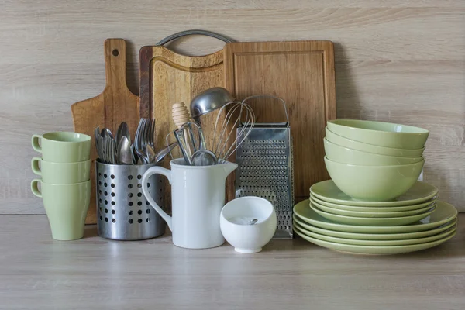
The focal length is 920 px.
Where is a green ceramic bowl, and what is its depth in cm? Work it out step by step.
Location: (380, 133)
Endpoints: (328, 125), (426, 139)
Size in the image = √((426 − 328)² + (139 − 125)²) = 99 px
Real size ≈ 15.8 cm
Depth = focal length × real size / size in the image = 920 × 15.8 / 99 = 146.8 cm
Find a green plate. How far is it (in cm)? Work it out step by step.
Location: (419, 225)
Endpoints: (294, 211), (452, 219)
Size in the image = √((452 − 294)² + (219 − 211)²) = 158 px
Real size ≈ 26.2 cm
Depth = focal length × real size / size in the image = 920 × 26.2 / 158 = 152.6 cm
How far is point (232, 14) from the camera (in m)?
1.704
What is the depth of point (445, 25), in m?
1.694
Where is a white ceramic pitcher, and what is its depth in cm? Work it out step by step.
Location: (193, 201)
Endpoints: (183, 159), (201, 248)
Size in the image = √((201 − 183)² + (248 − 159)²) = 91 px
Real size ≈ 15.1 cm
Depth = focal length × real size / size in the image = 920 × 15.1 / 91 = 152.7 cm
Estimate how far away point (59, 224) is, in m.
1.574
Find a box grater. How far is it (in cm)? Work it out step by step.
Location: (268, 168)
Endpoints: (257, 95), (279, 238)
Size in the image = √((279 − 257)² + (238 − 95)²) = 145 px
Real size ≈ 24.7 cm
Depth = focal length × real size / size in the image = 920 × 24.7 / 145 = 156.7 cm
